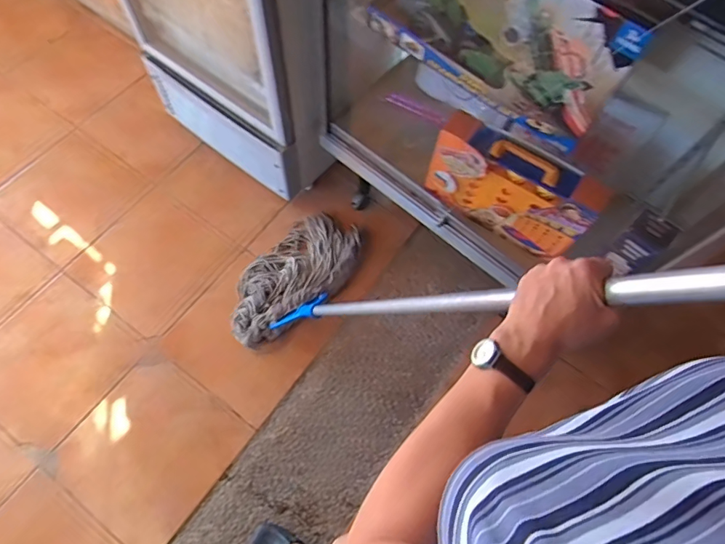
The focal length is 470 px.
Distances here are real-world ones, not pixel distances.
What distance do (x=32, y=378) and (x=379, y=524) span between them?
4.465 feet

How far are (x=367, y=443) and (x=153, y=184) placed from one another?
1075 millimetres

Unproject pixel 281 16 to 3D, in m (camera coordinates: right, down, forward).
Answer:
(-0.168, -0.533, 0.974)

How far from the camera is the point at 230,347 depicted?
1.355 m

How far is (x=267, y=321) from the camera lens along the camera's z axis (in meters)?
1.330

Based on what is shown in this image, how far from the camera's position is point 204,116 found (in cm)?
144.9

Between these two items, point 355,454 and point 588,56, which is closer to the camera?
point 588,56

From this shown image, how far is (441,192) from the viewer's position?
117.2 centimetres

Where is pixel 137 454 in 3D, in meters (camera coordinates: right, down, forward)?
(-0.591, 0.482, 1.229)

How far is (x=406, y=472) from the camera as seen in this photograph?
13.34 inches

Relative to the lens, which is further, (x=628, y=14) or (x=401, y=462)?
(x=628, y=14)

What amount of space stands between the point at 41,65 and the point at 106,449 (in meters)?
1.509

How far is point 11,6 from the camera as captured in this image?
181.9cm

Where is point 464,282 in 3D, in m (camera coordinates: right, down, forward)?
(0.319, 0.034, 1.462)

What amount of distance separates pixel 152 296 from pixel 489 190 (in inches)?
39.83

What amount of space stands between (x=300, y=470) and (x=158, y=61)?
1.254 meters

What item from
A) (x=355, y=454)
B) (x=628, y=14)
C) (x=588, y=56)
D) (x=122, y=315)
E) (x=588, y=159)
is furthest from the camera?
(x=122, y=315)

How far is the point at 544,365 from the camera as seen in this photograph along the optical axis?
37.4cm

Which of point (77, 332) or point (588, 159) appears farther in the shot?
point (77, 332)

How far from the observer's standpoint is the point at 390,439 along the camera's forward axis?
126.6cm

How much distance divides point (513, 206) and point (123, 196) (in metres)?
1.216

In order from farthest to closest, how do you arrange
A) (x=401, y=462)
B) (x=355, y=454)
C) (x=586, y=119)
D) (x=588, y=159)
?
1. (x=355, y=454)
2. (x=588, y=159)
3. (x=586, y=119)
4. (x=401, y=462)

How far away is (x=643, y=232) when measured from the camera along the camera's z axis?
899 millimetres
